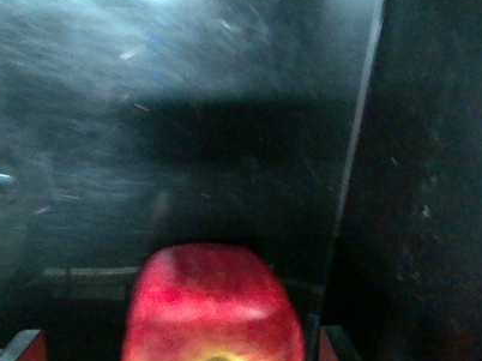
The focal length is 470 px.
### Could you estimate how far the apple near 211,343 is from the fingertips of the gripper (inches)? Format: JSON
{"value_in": 0.5}

